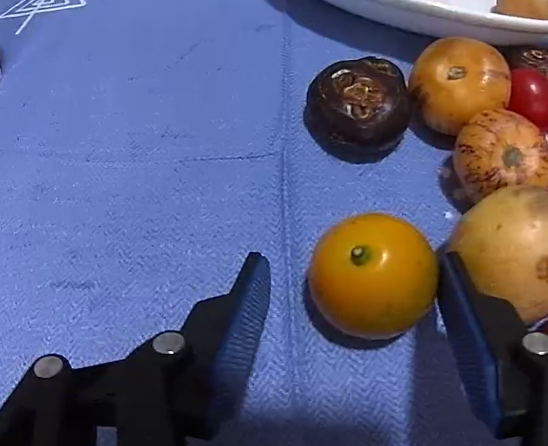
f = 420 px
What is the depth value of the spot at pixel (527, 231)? About 10.2 centimeters.
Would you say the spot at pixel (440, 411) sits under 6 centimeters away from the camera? No.
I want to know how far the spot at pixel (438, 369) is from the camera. About 11.9 centimeters.
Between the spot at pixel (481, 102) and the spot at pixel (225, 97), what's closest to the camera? The spot at pixel (481, 102).
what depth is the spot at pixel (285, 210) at About 15.4 centimeters.
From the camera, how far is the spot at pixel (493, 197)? About 11.4 centimeters.
